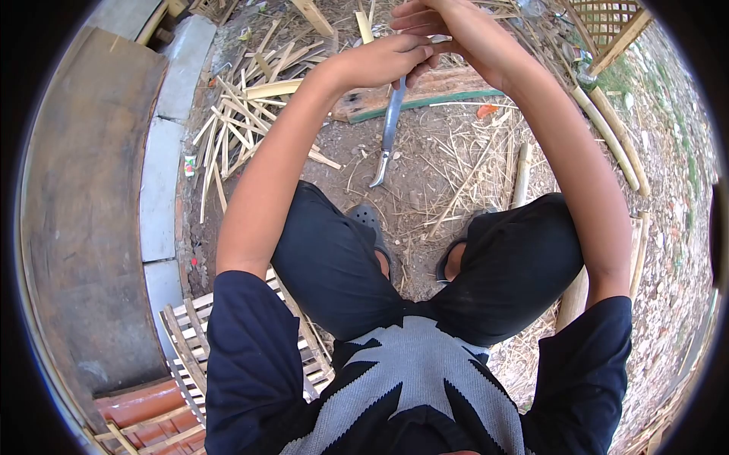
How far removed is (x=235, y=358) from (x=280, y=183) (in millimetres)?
177

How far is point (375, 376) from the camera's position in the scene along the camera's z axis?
0.875 ft

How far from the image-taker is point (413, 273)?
719mm

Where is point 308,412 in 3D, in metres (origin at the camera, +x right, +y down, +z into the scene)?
(-0.072, 0.203, 0.203)

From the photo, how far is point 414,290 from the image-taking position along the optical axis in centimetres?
71.7

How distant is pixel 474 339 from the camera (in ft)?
1.202

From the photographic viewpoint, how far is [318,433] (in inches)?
6.09

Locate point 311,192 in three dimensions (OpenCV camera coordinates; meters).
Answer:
(-0.080, -0.057, 0.303)

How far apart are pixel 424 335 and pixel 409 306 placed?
0.143 m

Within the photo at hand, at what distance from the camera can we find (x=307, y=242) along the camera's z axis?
28.7 cm

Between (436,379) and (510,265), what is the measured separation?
182 mm

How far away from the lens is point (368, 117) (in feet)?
2.338

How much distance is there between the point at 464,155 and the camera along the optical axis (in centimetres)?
68.3

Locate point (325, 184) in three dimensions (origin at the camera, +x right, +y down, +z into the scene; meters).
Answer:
(-0.152, -0.170, 0.766)

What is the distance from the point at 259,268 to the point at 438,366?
26.2 centimetres

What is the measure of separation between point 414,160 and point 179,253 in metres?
1.067

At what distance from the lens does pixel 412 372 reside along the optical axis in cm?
28.7
